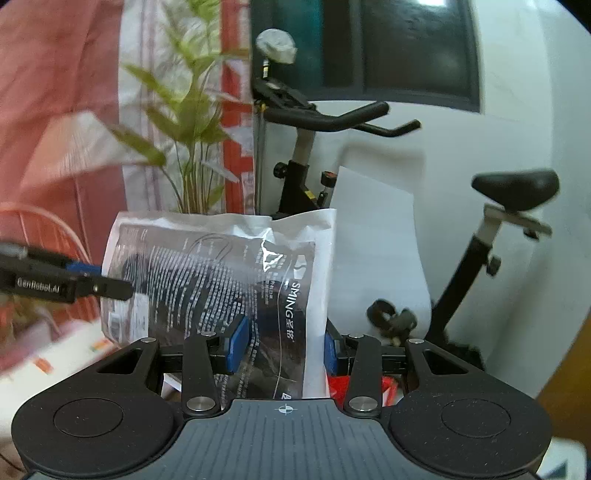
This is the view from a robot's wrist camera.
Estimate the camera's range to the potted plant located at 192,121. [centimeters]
58.0
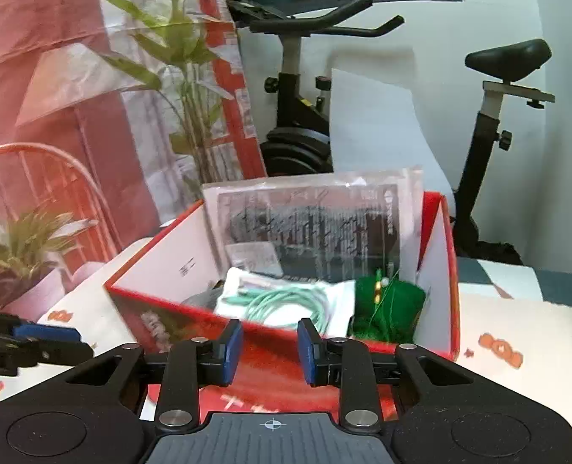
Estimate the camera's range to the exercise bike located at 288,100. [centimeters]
91.9
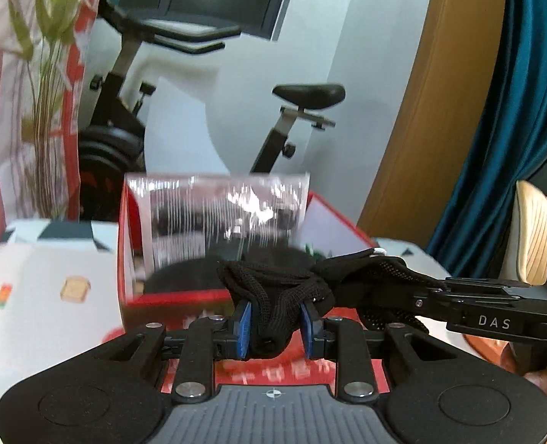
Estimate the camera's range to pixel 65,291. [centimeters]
29.9
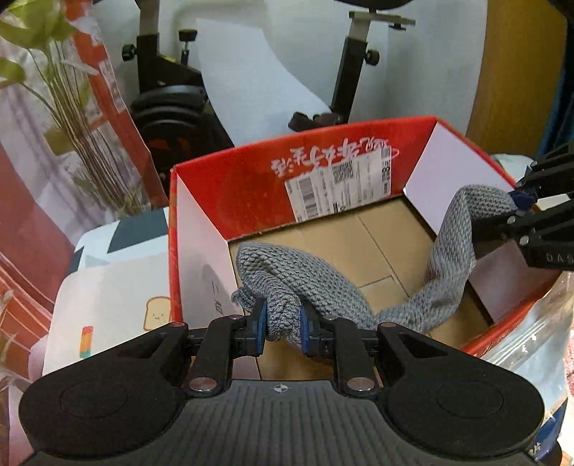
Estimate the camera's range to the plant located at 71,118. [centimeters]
34.4
